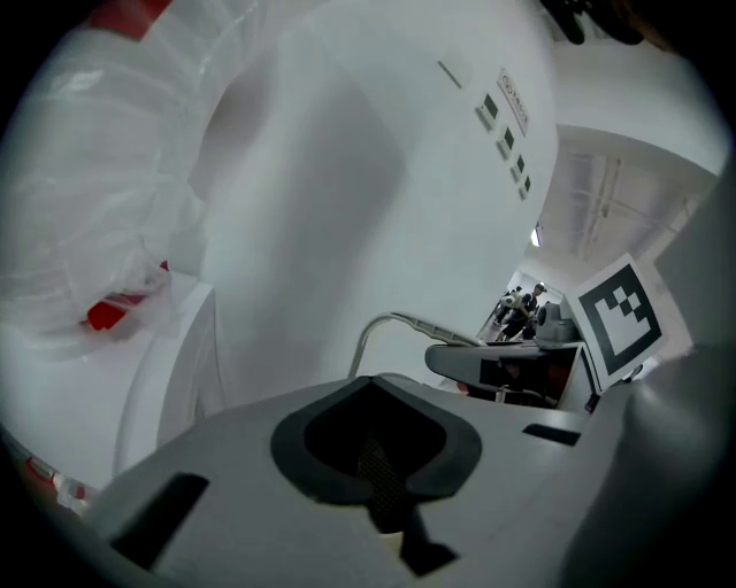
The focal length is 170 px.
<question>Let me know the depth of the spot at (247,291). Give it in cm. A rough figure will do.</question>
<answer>approximately 26 centimetres</answer>
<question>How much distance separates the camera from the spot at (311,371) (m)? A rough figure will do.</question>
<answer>approximately 0.43 metres</answer>
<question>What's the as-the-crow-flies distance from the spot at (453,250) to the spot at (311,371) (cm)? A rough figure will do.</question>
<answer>approximately 52 centimetres</answer>
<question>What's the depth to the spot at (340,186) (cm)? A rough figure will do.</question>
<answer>approximately 26 centimetres</answer>
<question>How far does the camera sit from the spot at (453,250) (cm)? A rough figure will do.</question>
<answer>approximately 46 centimetres</answer>
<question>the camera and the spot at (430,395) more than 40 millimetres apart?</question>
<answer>yes</answer>
